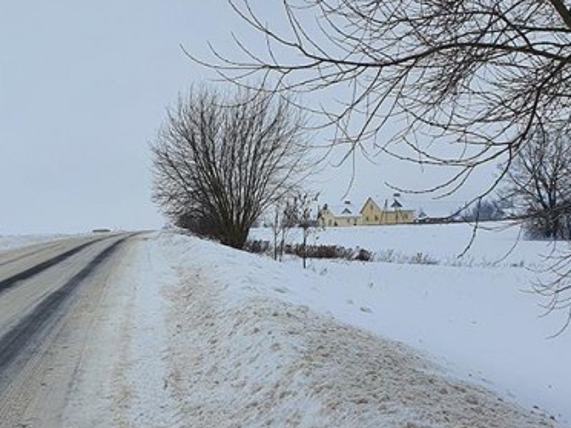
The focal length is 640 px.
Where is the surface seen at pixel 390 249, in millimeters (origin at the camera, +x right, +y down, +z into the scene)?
(6114, 2086, 37951)

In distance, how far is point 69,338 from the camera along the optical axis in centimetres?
797

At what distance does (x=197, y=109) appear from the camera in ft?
91.0

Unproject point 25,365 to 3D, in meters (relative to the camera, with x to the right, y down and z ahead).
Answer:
(-2.77, 1.62, 6.57)

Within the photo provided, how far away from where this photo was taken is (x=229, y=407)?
529 cm

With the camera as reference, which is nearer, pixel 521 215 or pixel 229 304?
pixel 521 215

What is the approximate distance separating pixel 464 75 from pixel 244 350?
3.66 meters

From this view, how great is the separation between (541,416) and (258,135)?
21365mm

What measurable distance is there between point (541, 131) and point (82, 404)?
4260 millimetres

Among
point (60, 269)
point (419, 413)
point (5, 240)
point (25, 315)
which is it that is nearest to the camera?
point (419, 413)

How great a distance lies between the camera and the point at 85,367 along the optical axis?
659 centimetres

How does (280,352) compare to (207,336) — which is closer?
(280,352)

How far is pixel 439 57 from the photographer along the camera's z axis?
4.10m

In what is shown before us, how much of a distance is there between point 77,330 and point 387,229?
48528 mm

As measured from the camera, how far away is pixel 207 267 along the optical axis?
1406 centimetres

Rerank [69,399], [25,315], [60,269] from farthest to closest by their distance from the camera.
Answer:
1. [60,269]
2. [25,315]
3. [69,399]

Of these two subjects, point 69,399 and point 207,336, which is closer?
point 69,399

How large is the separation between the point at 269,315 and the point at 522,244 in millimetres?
28538

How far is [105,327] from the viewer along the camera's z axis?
8.67 m

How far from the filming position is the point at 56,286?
13293 mm

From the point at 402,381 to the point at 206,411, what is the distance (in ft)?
5.53

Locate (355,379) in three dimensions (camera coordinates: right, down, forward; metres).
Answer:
(0.55, 1.33, 5.15)

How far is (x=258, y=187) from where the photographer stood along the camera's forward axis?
27.1 metres
